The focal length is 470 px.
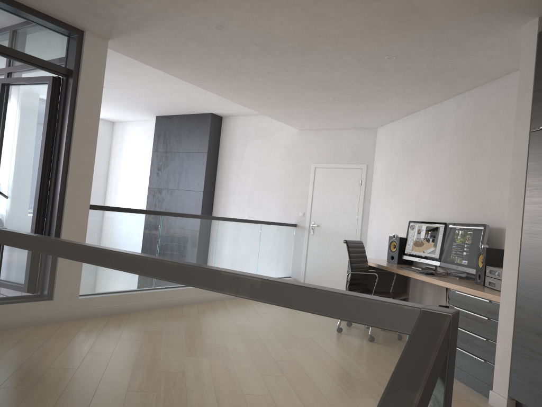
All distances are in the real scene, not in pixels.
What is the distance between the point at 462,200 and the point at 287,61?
230cm

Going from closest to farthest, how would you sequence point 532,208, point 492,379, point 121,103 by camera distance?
point 532,208, point 492,379, point 121,103

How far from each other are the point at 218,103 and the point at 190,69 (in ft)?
8.90

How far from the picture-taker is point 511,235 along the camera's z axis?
3.27 m

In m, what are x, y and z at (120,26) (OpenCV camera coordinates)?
(-1.33, -1.57, 4.18)

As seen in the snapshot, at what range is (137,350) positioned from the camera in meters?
1.21

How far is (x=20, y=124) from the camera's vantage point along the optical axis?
4.52 meters

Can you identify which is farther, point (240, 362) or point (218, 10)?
point (218, 10)

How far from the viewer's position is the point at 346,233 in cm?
739

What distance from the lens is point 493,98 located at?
15.0 feet

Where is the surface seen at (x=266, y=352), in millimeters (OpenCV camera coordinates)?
(-10, 316, 998)

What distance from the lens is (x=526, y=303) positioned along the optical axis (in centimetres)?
306

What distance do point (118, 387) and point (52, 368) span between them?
0.30 metres

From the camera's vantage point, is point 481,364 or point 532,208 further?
point 481,364

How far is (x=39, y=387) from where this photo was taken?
4.71ft

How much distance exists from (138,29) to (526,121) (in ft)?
10.7

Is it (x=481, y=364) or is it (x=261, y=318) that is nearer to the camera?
(x=261, y=318)

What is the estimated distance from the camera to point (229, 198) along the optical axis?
8755mm

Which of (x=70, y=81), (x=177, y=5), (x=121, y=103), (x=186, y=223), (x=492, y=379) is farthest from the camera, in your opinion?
(x=121, y=103)

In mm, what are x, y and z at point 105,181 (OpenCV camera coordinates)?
(-3787, -503, 10747)

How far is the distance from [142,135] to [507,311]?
8.60 m

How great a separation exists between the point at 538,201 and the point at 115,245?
386 cm

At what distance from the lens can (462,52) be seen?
13.0 feet
